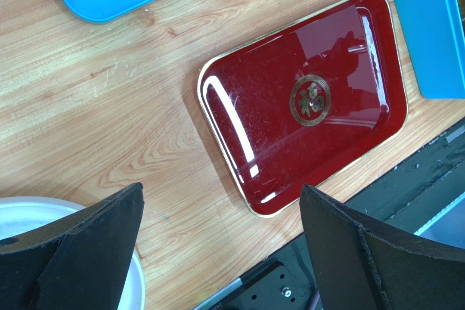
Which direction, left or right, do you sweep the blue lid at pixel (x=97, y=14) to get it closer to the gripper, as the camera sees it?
Right
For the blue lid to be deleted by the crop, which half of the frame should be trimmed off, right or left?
Left
